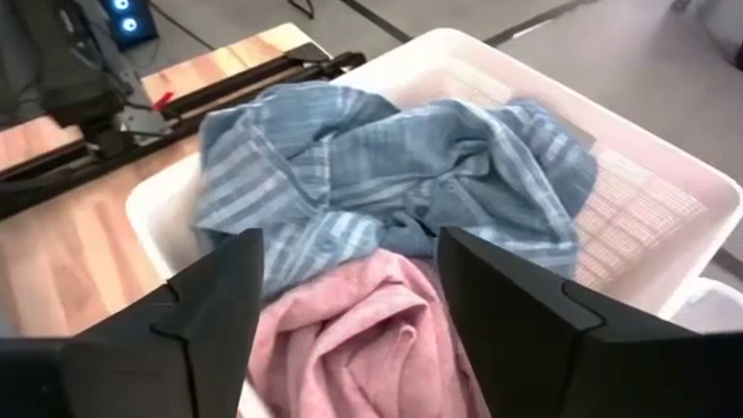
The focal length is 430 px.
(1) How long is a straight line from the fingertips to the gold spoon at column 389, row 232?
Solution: I can't see the gold spoon here.
(2) Find the pink cloth. Give the pixel, then the depth in millimeters.
Solution: column 370, row 325, 331mm
